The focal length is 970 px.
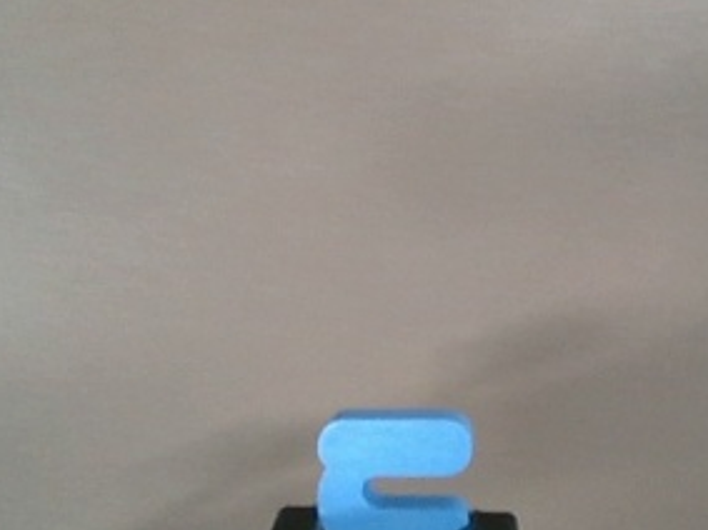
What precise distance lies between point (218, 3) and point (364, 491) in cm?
11.5

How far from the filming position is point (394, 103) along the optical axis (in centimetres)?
21.5

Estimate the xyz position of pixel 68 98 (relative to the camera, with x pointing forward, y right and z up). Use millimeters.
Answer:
(213, -61, 36)

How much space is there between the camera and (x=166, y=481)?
222mm

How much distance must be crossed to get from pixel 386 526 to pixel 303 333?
7.7cm

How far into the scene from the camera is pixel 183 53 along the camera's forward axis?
0.698 ft

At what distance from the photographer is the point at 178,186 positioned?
0.22 m

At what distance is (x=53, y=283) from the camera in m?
0.22

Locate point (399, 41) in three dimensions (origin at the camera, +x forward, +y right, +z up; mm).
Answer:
(213, 10, 50)

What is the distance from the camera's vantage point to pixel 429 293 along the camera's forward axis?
0.22 meters

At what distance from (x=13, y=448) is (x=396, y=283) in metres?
0.09

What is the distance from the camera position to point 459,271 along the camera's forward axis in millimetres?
218

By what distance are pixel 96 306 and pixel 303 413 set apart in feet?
0.17

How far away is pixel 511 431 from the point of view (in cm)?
22.2

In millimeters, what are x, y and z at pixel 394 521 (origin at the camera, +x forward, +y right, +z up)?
(147, 6, -38)

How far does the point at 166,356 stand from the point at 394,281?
2.07 inches

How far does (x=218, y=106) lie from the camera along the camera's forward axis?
0.702 ft

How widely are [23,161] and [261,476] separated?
86 mm
